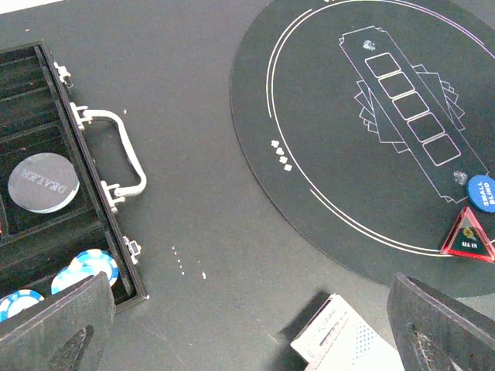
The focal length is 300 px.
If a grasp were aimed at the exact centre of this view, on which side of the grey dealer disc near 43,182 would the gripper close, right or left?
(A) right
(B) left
A
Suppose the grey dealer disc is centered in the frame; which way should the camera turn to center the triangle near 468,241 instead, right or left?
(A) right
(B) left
A
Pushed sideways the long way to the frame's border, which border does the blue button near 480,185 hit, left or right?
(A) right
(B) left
B
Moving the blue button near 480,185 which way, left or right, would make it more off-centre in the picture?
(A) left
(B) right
B
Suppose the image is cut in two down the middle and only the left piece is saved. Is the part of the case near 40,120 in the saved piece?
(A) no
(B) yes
B
